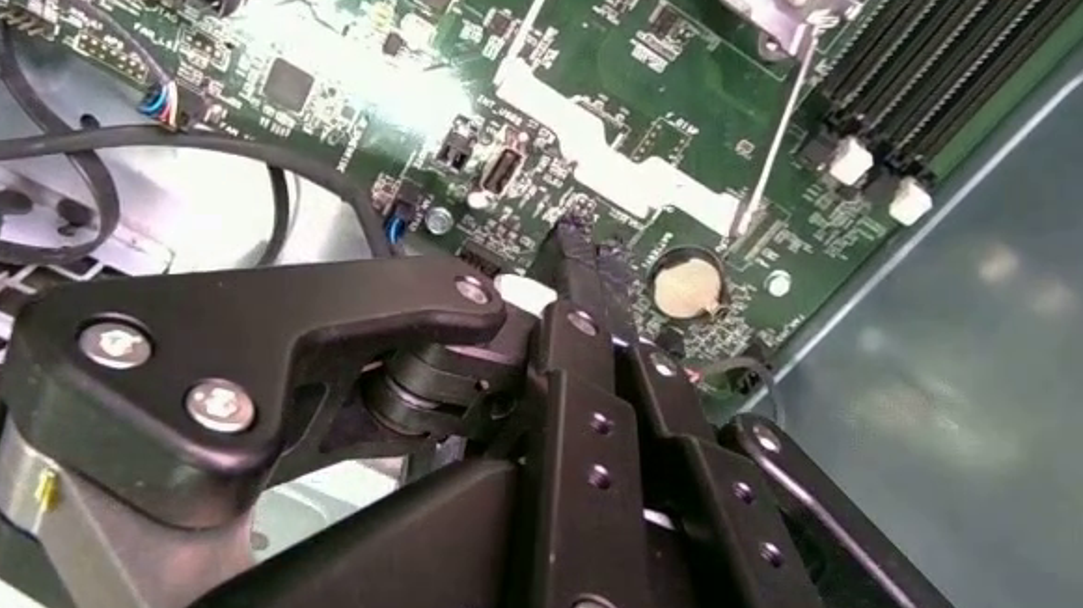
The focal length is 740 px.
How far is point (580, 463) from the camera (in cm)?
8.4
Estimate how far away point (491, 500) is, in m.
0.082
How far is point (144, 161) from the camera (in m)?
0.219
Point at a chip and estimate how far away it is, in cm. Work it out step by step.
Position in the image: (286, 86)
Opposite edges: (266, 75), (308, 96)
Size in the image = √((308 - 266)² + (96 - 75)²) = 47 px
True size ≈ 1.2 cm
Depth = focal length · true size / size in the image = 740 · 1.2 / 47 = 18.9 cm
